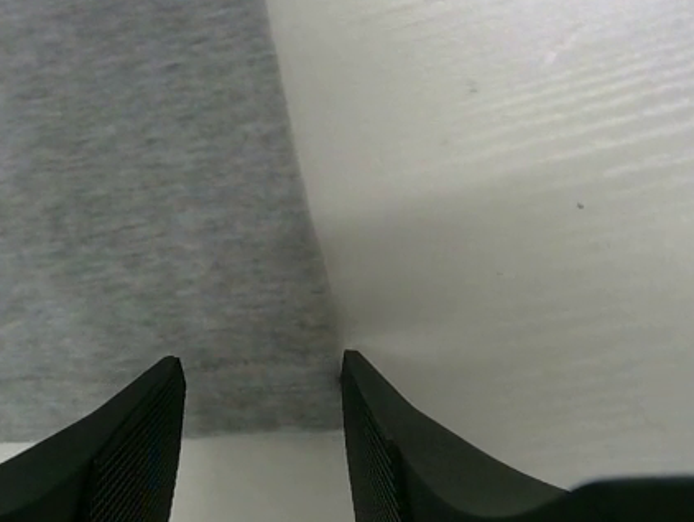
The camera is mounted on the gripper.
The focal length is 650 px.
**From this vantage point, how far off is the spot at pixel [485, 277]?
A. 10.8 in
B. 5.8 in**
B

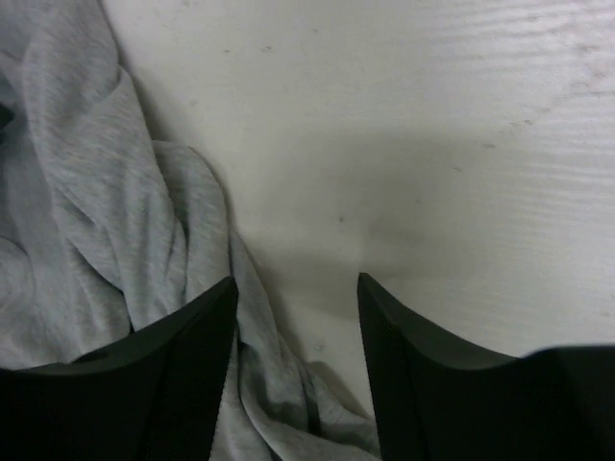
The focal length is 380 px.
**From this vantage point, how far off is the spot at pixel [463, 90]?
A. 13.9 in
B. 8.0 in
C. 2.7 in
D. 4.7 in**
D

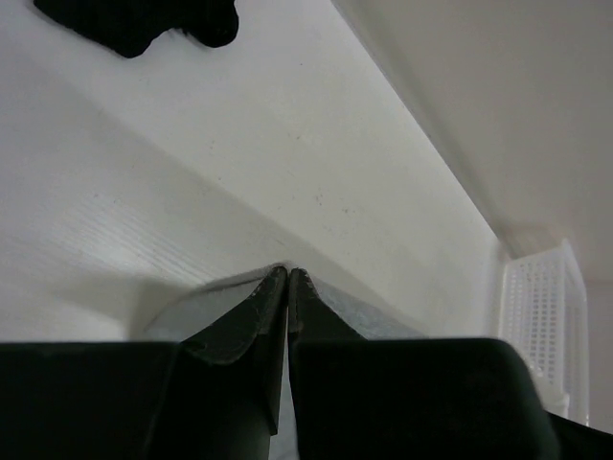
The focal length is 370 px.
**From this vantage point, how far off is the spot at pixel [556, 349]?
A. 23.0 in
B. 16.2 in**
A

